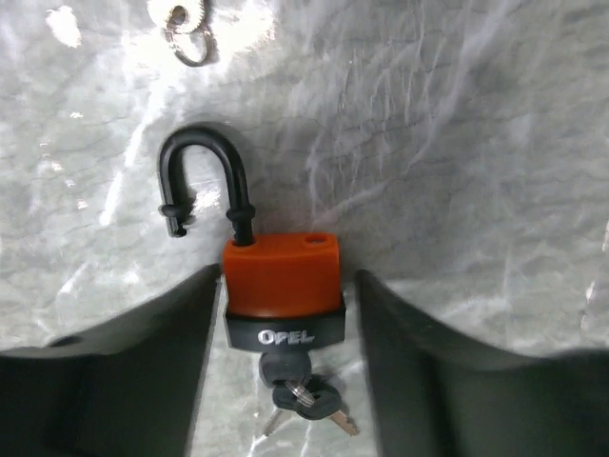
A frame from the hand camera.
What's farther from the viewpoint: the spot at [299, 399] or the tabletop at pixel [457, 143]?
spot at [299, 399]

In terms of distance to the camera, which is greater: the spot at [523, 313] or the spot at [573, 126]?
spot at [523, 313]

The spot at [297, 200] and the spot at [126, 390]: which of them is farther from the lens?
spot at [297, 200]

Distance of the spot at [519, 25] from the lens in cm? A rough figure will do. Just the number.
11

How far away does the spot at [378, 181] sit from the point where this was shot in cm? A rough figure will do. Just the number.
13

